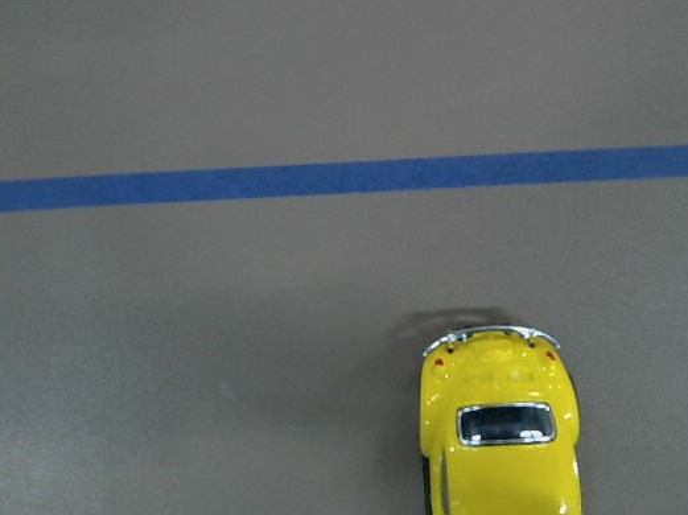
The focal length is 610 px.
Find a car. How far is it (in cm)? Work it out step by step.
Pixel: (498, 395)
Edges: (421, 449), (575, 445)
Span in pixels = sqrt((575 - 421)^2 + (449 - 445)^2) = 154 px
Physical span: about 4.3 cm
Depth = focal length * physical span / span in pixels = 610 * 4.3 / 154 = 17.0 cm
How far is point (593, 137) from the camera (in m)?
0.19
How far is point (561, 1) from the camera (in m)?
0.19
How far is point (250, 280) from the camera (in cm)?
19.8
